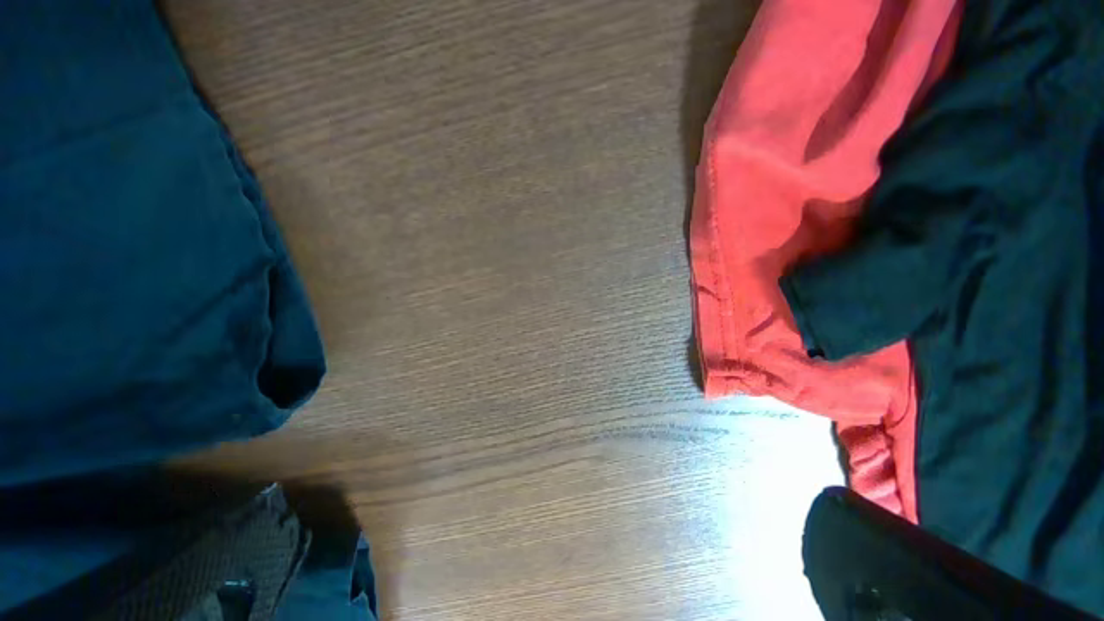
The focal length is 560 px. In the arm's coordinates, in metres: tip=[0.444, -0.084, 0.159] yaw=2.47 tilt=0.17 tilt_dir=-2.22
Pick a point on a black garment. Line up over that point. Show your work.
Black garment: pixel (968, 275)
Going straight down, the gripper lands at: (550, 292)
Error right in the image ~ 0.175 m
Error up in the image ~ 0.013 m
Image right, in the arm's axes = (cos(yaw), sin(yaw)) = (cos(2.47), sin(2.47)) = (-0.783, 0.622)
Image up, in the arm's axes = (-sin(yaw), cos(yaw)) = (-0.622, -0.783)
Move = error right * image right + error up * image up = 0.175 * (-0.783, 0.622) + 0.013 * (-0.622, -0.783) = (-0.145, 0.099) m
Target = tip + move = (0.444, -0.084) + (-0.145, 0.099) = (0.299, 0.015) m
Length of the move = sqrt((-0.145)**2 + 0.099**2) = 0.176 m
Lined up already (within 0.02 m)? 0.176 >= 0.02, so no
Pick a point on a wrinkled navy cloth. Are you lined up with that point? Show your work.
Wrinkled navy cloth: pixel (163, 363)
Going straight down, the gripper lands at: (550, 292)
Error right in the image ~ -0.185 m
Error up in the image ~ -0.034 m
Image right, in the arm's axes = (cos(yaw), sin(yaw)) = (cos(2.47), sin(2.47)) = (-0.783, 0.622)
Image up, in the arm's axes = (-sin(yaw), cos(yaw)) = (-0.622, -0.783)
Move = error right * image right + error up * image up = -0.185 * (-0.783, 0.622) + (-0.034) * (-0.622, -0.783) = (0.166, -0.088) m
Target = tip + move = (0.444, -0.084) + (0.166, -0.088) = (0.610, -0.172) m
Length of the move = sqrt(0.166**2 + (-0.088)**2) = 0.188 m
Lined up (within 0.02 m)? 0.188 >= 0.02, so no
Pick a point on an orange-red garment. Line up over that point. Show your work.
Orange-red garment: pixel (840, 59)
Going straight down, the gripper lands at: (550, 292)
Error right in the image ~ 0.104 m
Error up in the image ~ 0.094 m
Image right, in the arm's axes = (cos(yaw), sin(yaw)) = (cos(2.47), sin(2.47)) = (-0.783, 0.622)
Image up, in the arm's axes = (-sin(yaw), cos(yaw)) = (-0.622, -0.783)
Move = error right * image right + error up * image up = 0.104 * (-0.783, 0.622) + 0.094 * (-0.622, -0.783) = (-0.140, -0.009) m
Target = tip + move = (0.444, -0.084) + (-0.140, -0.009) = (0.304, -0.093) m
Length of the move = sqrt((-0.140)**2 + (-0.009)**2) = 0.140 m
Lined up already (within 0.02 m)? 0.140 >= 0.02, so no
